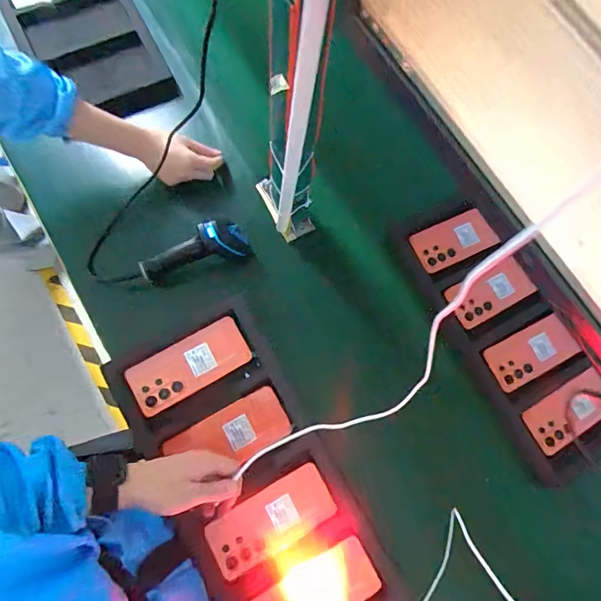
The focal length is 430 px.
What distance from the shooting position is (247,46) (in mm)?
737

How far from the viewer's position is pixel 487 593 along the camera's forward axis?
78.1 cm

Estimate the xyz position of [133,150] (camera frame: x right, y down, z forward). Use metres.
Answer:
(-0.280, -0.253, 0.743)

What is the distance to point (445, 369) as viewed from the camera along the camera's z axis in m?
0.738

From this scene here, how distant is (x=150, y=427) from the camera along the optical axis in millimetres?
641

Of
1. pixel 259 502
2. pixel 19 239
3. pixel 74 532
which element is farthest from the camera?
pixel 19 239

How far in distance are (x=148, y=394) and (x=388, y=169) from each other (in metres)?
0.505

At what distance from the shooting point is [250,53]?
0.748 metres

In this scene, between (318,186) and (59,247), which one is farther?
(59,247)

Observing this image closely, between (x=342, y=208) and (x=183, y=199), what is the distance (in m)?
0.291

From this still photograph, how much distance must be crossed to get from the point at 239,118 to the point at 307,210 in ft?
0.872

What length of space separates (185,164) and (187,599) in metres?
0.646

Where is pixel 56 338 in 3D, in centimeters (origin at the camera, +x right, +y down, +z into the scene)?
(-84.2, 13.2, 156.1)

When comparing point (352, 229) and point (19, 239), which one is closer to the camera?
point (352, 229)

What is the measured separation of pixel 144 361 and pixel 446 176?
0.556 m

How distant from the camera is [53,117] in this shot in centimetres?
64.9

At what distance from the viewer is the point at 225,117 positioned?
2.807 ft

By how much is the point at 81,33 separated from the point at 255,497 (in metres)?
0.987

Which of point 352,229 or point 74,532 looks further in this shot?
point 352,229

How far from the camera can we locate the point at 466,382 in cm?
73.3

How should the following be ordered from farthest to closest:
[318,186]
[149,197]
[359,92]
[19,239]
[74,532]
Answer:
[19,239]
[149,197]
[318,186]
[359,92]
[74,532]

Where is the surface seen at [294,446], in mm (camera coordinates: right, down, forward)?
(-8, 212, 635)

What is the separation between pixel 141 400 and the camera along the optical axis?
2.112 ft
